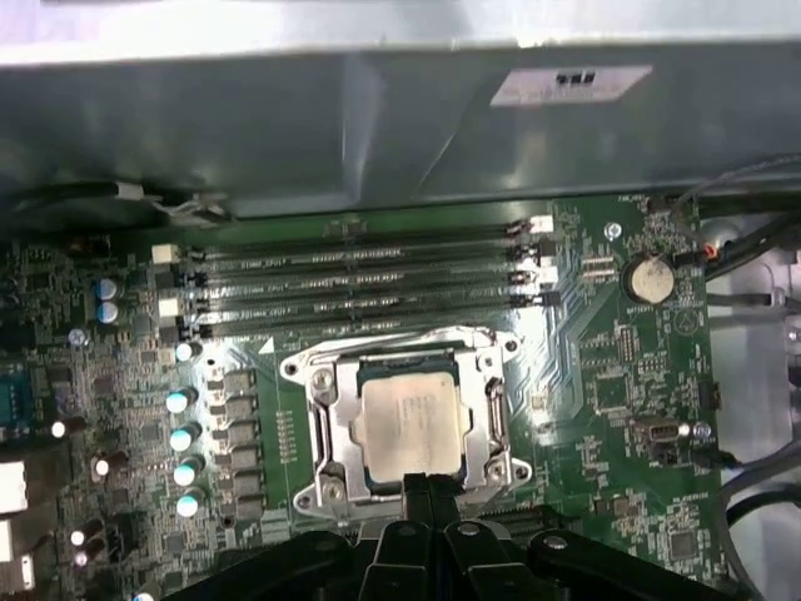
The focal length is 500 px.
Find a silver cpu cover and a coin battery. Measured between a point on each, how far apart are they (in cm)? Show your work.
Silver cpu cover: pixel (328, 426), depth ~ 20.3 cm
Coin battery: pixel (647, 278), depth ~ 21.8 cm
Difference in the image plane ~ 15.1 cm
Depth difference = 21.8 - 20.3 = 1.5 cm
Total distance = sqrt(difference in the image plane**2 + depth difference**2) = sqrt(15.1**2 + 1.5**2) = 15.2 cm
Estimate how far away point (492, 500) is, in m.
0.215
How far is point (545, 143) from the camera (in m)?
0.144
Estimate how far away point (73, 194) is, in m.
0.143
